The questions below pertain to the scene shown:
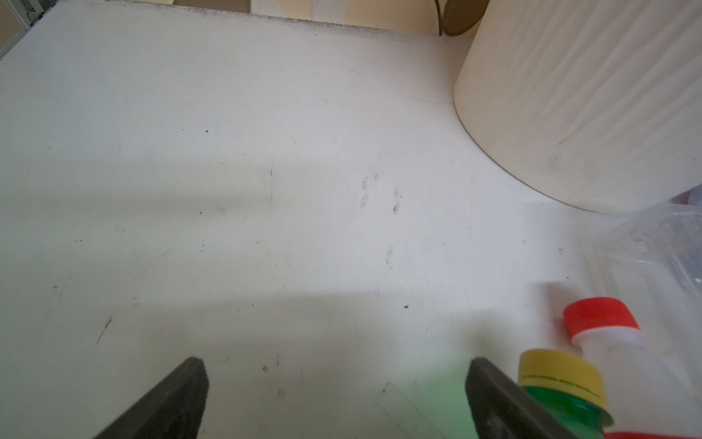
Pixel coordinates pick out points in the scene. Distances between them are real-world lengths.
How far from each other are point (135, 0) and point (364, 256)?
395mm

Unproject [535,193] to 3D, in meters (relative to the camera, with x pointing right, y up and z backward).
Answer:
(0.155, 0.020, -0.235)

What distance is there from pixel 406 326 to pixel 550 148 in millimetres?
168

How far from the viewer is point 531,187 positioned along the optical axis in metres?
0.238

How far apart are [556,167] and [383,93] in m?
0.162

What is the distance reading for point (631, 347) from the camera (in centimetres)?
14.9

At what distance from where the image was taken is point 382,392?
136mm

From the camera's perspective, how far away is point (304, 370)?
0.134 meters

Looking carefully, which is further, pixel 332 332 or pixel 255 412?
pixel 332 332

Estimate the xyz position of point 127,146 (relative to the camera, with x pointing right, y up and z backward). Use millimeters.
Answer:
(-162, 50, -186)

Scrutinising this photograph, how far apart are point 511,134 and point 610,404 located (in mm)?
173

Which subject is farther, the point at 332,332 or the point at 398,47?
the point at 398,47

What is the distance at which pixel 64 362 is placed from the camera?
11.7cm

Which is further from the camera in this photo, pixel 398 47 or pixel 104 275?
pixel 398 47

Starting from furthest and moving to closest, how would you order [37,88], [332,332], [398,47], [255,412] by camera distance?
[398,47] > [37,88] > [332,332] > [255,412]

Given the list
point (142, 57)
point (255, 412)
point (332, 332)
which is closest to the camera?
point (255, 412)

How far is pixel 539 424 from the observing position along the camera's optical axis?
2.65 inches

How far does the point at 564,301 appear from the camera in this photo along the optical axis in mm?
185

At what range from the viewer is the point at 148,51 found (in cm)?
24.8

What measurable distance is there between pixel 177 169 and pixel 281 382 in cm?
15.0

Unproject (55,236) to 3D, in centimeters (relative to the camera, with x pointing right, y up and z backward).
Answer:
(-17.0, -0.9, -14.4)

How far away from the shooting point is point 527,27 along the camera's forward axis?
19.3 centimetres

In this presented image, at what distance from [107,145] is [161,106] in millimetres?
51
